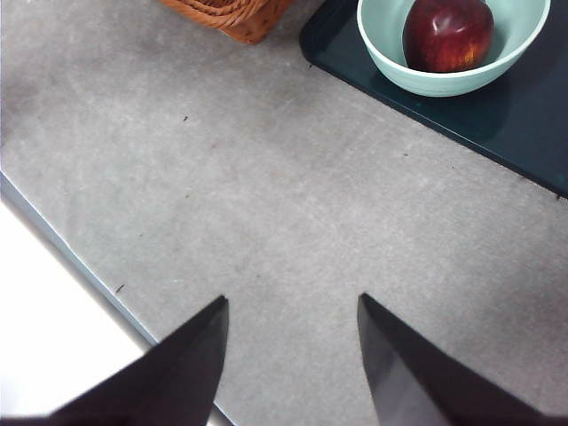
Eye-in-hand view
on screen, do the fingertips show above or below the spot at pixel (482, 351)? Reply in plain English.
The fingertips appear above the spot at pixel (482, 351) in the photo.

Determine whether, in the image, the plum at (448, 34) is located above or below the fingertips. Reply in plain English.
The plum at (448, 34) appears above the fingertips in the image.

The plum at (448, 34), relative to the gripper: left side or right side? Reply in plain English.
My answer: right.

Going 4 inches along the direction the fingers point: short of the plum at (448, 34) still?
yes

